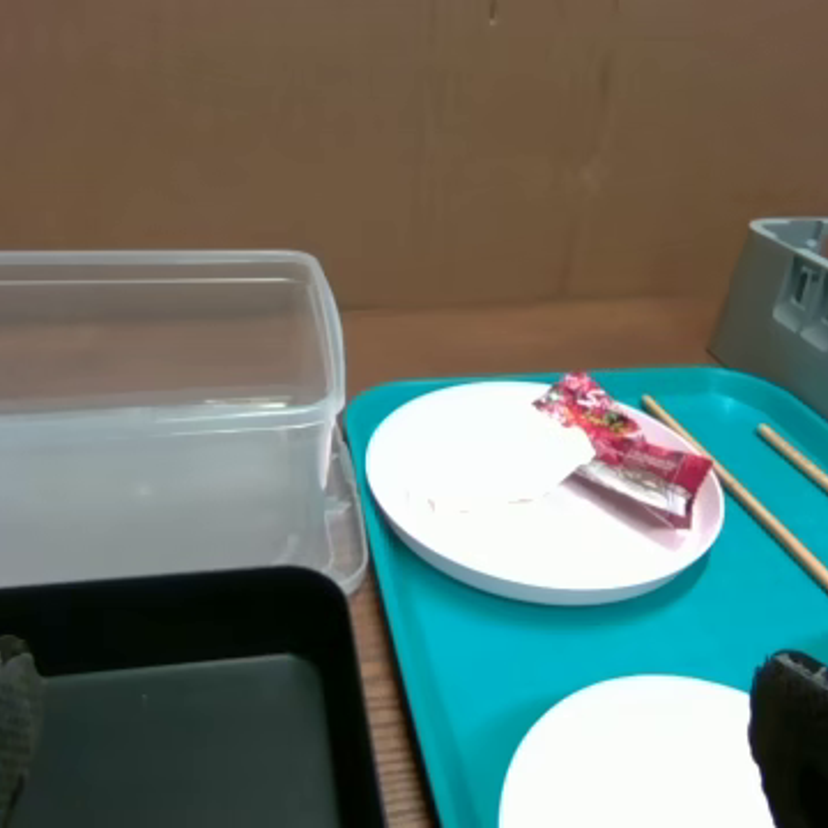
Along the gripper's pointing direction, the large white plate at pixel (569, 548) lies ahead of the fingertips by 23.2 cm.
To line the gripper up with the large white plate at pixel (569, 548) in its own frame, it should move 8.4 cm to the right and 14.9 cm down.
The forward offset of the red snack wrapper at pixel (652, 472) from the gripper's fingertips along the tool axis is 25.2 cm.
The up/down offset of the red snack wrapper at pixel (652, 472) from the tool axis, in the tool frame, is 11.8 cm down.
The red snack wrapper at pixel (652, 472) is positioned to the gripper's right.
